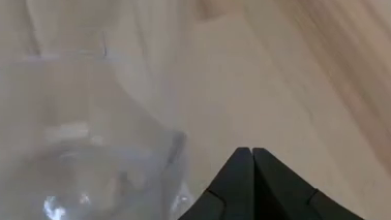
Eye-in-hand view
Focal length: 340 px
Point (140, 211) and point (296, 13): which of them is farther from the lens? Seen from the camera, of point (140, 211) and point (296, 13) the further one is point (296, 13).
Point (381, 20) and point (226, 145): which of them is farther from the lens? Seen from the camera, of point (381, 20) and point (226, 145) the further one is point (381, 20).
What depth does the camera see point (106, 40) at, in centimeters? The depth at point (106, 40) is 14.5 cm.
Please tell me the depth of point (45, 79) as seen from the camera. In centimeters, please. Point (45, 79) is at a depth of 13.4 cm.
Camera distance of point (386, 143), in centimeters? Measured from the camera, point (386, 143) is 14.0 cm away.
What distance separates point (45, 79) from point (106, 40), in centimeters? Taking depth into account, point (45, 79) and point (106, 40) are 2.9 cm apart.
